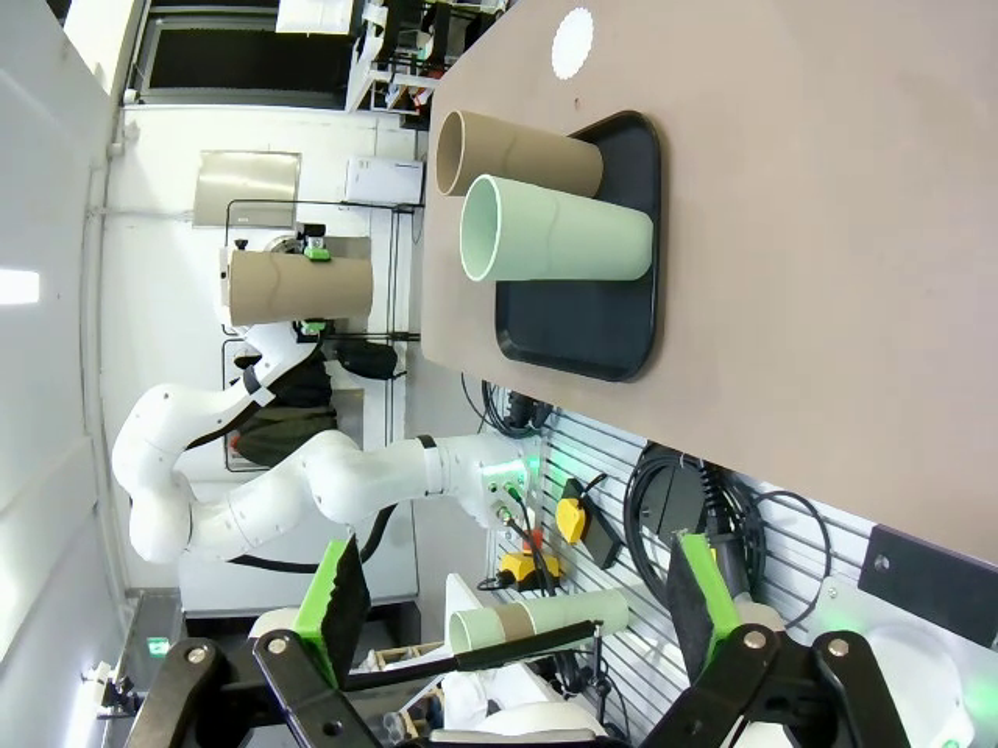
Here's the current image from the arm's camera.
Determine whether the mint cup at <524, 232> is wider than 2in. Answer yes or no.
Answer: yes
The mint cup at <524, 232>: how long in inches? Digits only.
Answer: 6.7
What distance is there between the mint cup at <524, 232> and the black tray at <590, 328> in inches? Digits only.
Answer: 7.6
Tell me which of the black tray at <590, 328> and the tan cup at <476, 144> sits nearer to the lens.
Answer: tan cup
